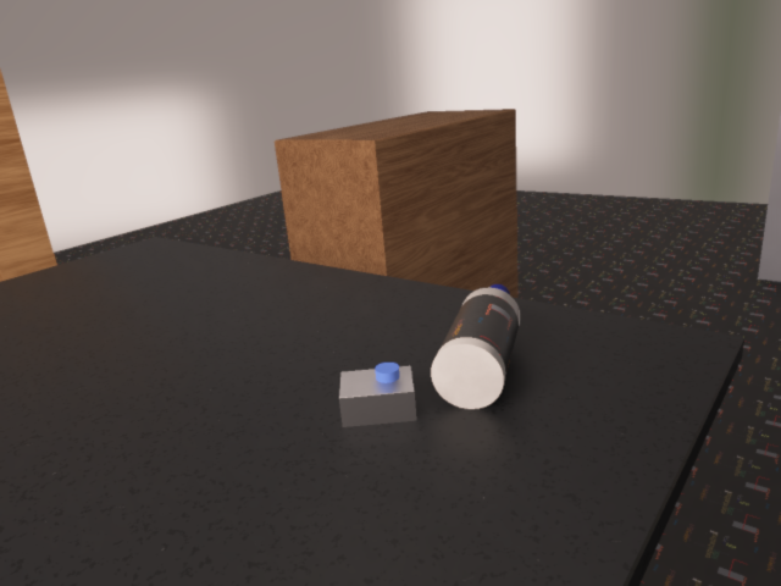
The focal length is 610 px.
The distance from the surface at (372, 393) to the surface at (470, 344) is 10.2 cm.
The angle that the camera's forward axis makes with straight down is 70 degrees.
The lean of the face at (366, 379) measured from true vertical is 90 degrees.
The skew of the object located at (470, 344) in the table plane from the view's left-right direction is 73 degrees.
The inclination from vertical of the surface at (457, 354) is 0 degrees.
